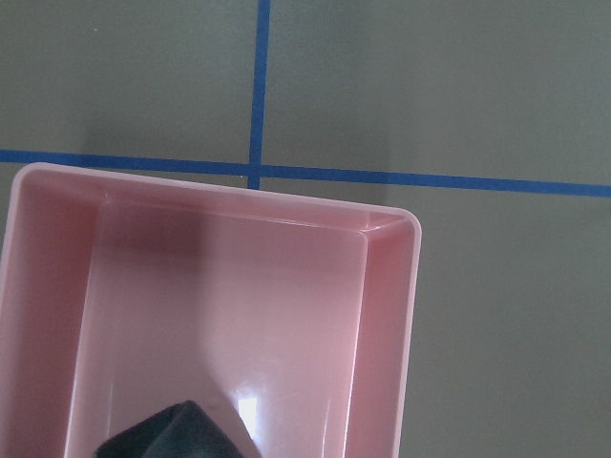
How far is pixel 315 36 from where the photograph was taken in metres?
0.378

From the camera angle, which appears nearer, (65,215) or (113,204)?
(65,215)

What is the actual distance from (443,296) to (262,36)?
27.0 centimetres

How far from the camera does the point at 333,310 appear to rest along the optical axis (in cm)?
36.9

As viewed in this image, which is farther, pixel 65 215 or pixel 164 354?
pixel 164 354

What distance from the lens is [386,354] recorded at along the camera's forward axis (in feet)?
0.984

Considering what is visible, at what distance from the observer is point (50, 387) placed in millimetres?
320

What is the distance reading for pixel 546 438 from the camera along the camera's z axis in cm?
37.8

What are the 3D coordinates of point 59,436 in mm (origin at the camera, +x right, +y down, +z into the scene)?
(-192, 162, 341)

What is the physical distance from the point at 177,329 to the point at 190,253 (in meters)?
0.063

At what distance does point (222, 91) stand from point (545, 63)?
0.935 feet

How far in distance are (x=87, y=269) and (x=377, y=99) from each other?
10.96 inches

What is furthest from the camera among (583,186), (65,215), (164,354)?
(583,186)

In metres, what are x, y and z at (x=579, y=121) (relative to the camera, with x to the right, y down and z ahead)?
(0.242, -0.094, 0.391)

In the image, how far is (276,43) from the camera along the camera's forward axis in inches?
14.80

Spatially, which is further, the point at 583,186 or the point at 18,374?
the point at 583,186

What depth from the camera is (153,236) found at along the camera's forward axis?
36.1 centimetres

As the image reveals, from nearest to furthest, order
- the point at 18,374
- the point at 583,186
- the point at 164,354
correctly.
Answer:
the point at 18,374
the point at 164,354
the point at 583,186

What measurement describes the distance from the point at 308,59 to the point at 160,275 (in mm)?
220

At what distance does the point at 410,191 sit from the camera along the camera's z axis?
1.242 ft

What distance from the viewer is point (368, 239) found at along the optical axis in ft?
1.214

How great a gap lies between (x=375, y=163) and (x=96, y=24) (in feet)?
0.856

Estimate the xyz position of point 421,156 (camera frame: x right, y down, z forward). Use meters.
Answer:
(0.099, -0.062, 0.380)
